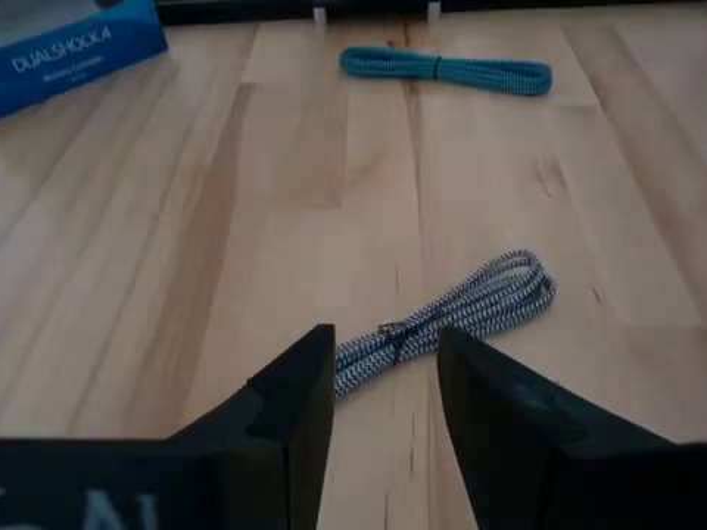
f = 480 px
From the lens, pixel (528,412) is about 67 millimetres away.
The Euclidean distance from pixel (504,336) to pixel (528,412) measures 169 millimetres.
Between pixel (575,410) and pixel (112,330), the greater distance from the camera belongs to pixel (112,330).
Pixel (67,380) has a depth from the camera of 223 millimetres.
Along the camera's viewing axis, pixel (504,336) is 228 millimetres out.
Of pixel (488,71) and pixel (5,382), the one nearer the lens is pixel (5,382).
